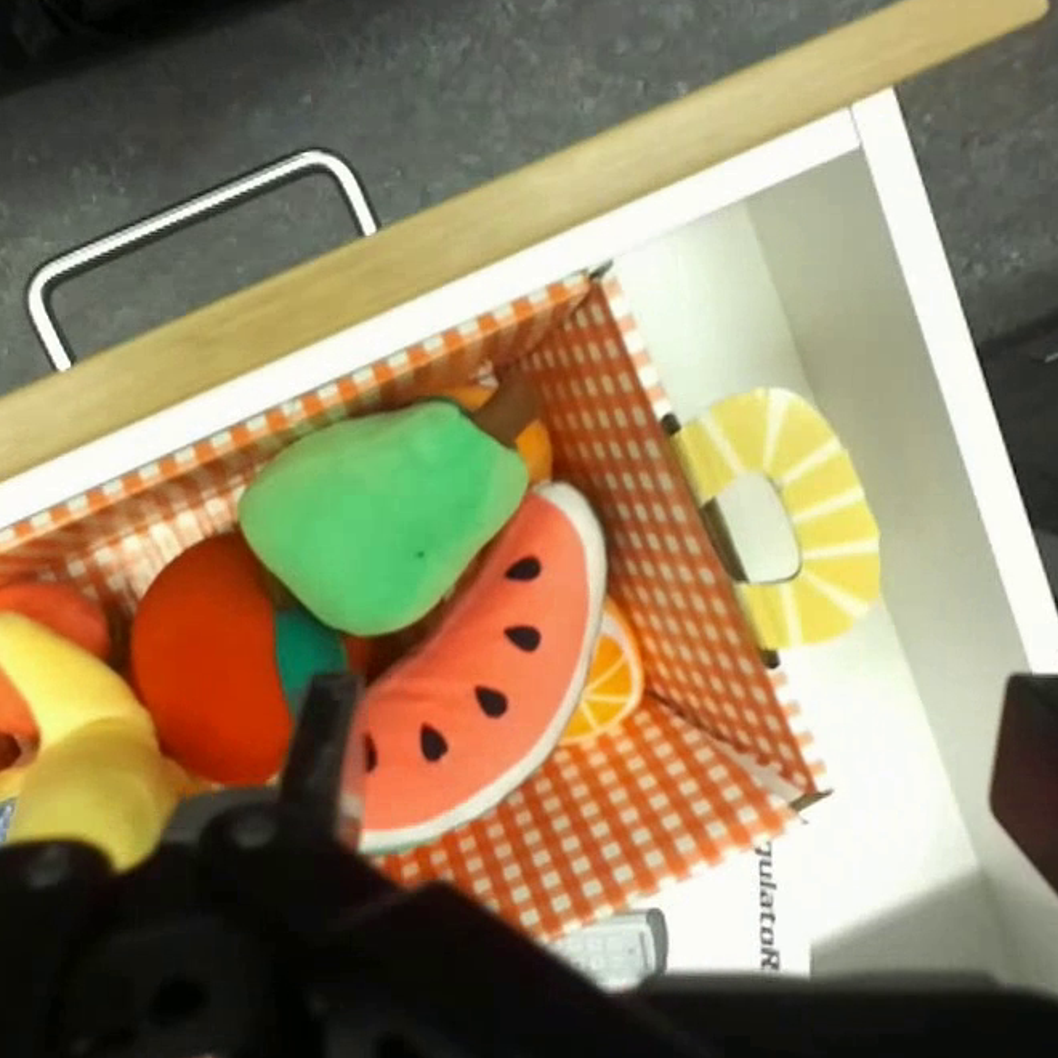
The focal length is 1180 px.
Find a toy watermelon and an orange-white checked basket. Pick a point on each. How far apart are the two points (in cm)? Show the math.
Toy watermelon: pixel (475, 701), depth: about 34.7 cm
Orange-white checked basket: pixel (659, 797), depth: about 38.9 cm
Gap across the image: about 7.2 cm
Depth gap = 38.9 - 34.7 = 4.2 cm
Total distance = sqrt(gap across the image^2 + depth gap^2) = sqrt(7.2^2 + 4.2^2) = 8.3 cm
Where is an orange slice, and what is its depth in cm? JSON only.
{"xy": [609, 698], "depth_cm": 41.0}
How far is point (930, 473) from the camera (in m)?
0.379
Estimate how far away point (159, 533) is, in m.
0.416
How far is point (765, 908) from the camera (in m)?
0.479
